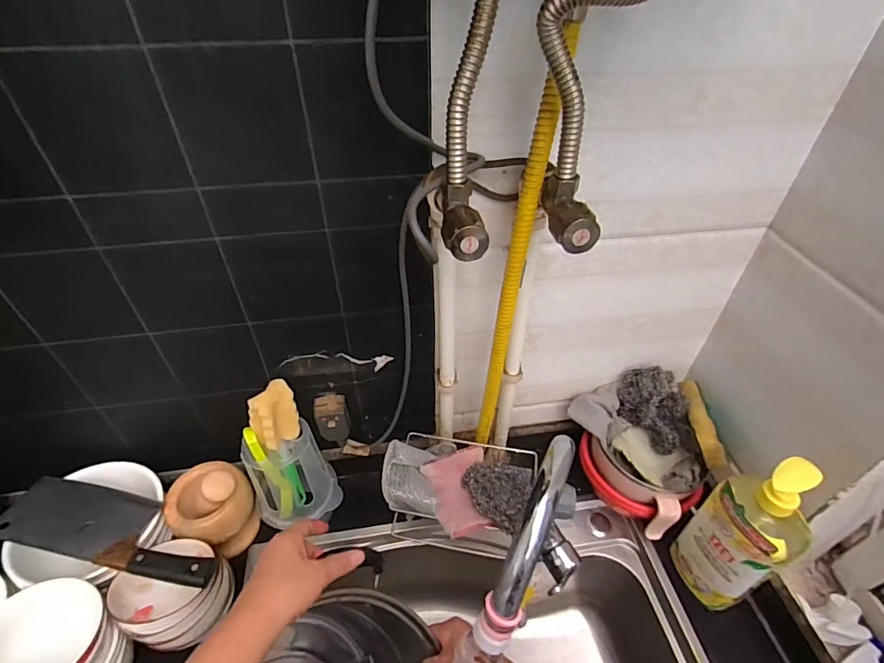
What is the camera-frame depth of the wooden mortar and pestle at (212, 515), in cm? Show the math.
Opposite edges: (226, 462), (226, 558)
Actual size across the line of sight ≈ 13.2 cm
Size in pixels = 558 - 462 = 96 px
Focal length ≈ 460 px
Depth = focal length · actual size / size in pixels = 460 · 13.2 / 96 = 63.2 cm
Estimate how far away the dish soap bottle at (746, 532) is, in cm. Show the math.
Opposite edges: (680, 578), (821, 471)
Actual size across the line of sight ≈ 21.1 cm
Size in pixels = √((821 - 680)² + (578 - 471)²) = 177 px
Depth = focal length · actual size / size in pixels = 460 · 21.1 / 177 = 54.8 cm
